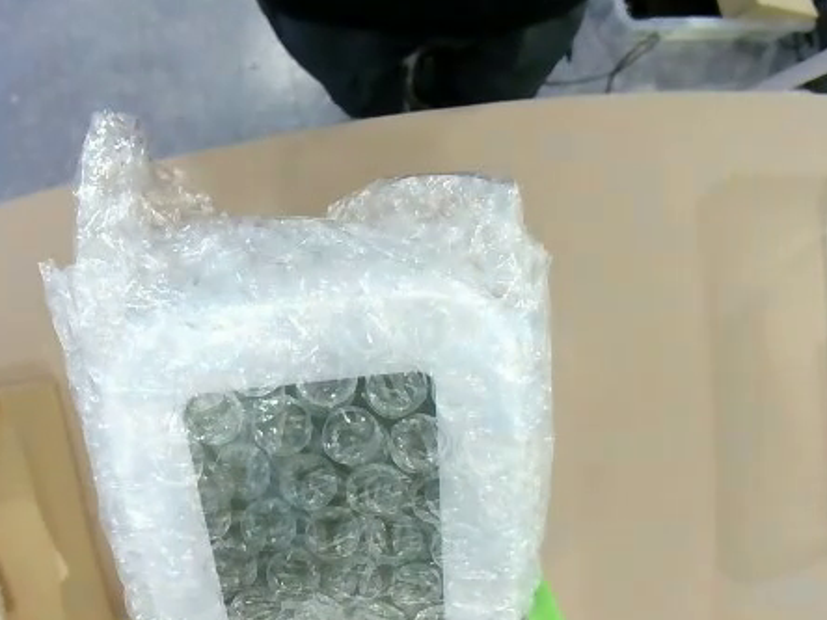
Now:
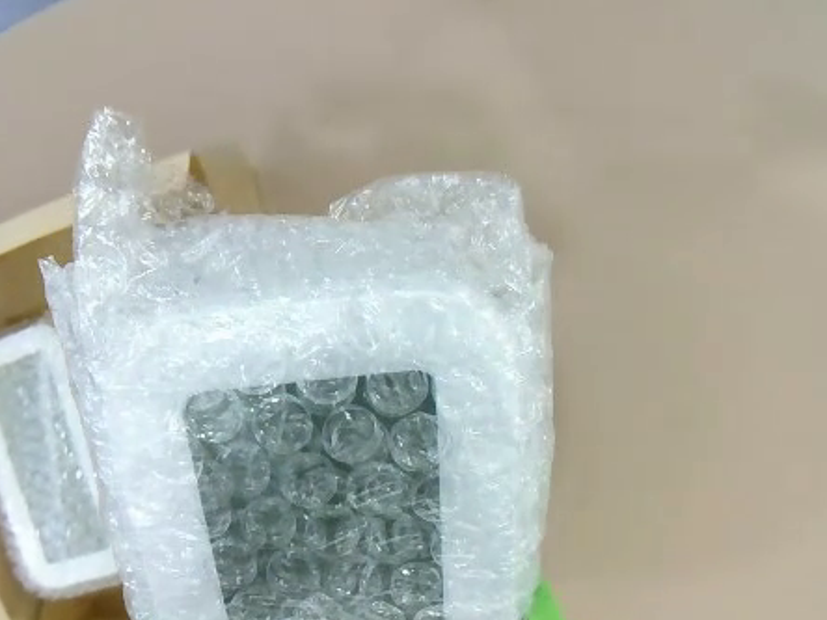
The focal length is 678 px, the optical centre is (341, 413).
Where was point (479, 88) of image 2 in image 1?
hidden
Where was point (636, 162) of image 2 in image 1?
hidden
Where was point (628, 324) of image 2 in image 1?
hidden
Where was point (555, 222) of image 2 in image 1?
hidden
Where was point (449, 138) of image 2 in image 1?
hidden
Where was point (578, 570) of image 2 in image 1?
out of view
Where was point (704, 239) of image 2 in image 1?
hidden
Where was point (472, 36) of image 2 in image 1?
hidden
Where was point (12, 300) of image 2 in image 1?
out of view
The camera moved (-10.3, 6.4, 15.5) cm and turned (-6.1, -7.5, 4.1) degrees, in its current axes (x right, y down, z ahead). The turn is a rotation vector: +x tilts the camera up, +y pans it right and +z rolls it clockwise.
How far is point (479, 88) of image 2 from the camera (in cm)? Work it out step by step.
Same point in image 1: hidden, so can't triangulate
Estimated depth: about 31.3 cm
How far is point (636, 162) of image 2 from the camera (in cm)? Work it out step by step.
Same point in image 1: hidden, so can't triangulate
Estimated depth: about 31.4 cm
